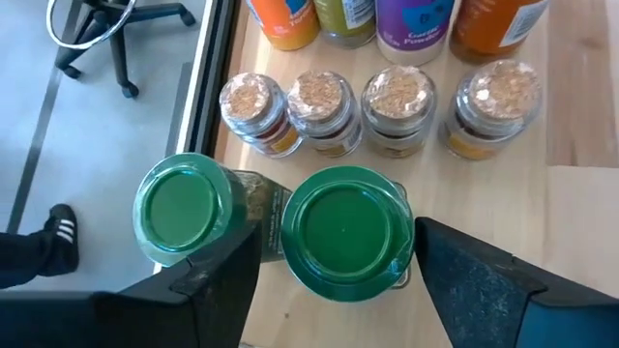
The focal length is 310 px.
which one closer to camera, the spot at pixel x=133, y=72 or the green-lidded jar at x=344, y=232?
The closer one is the green-lidded jar at x=344, y=232.

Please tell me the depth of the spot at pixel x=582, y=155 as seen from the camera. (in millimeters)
Depth: 223 millimeters.

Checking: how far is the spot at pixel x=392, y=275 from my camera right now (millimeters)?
Somewhere near 94 millimeters.

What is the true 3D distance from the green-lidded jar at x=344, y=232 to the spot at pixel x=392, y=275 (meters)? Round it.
Somewhere around 0.02 meters.

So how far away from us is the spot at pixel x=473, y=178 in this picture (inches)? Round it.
It's about 8 inches away.

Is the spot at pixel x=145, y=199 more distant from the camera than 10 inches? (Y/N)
N

